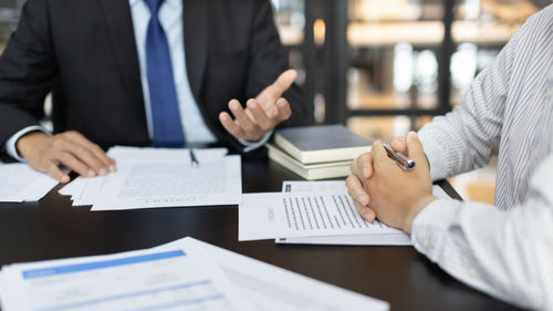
(1) what depth is the shirt cuff located at (432,226) at
Roughly is fine.
Solution: Around 99cm.
(2) From the image, estimate how long the stack of paper located at (312,217) really is. Roughly is fine.
Solution: I'd put the stack of paper located at (312,217) at 31cm.
(3) What's the camera's distance to the book cover located at (321,143)? Roughly is fine.
Solution: Depth: 138cm.
(4) For this image, determine the depth of the stack of paper located at (312,217). Roughly is fine.
Solution: The stack of paper located at (312,217) sits about 110cm away.
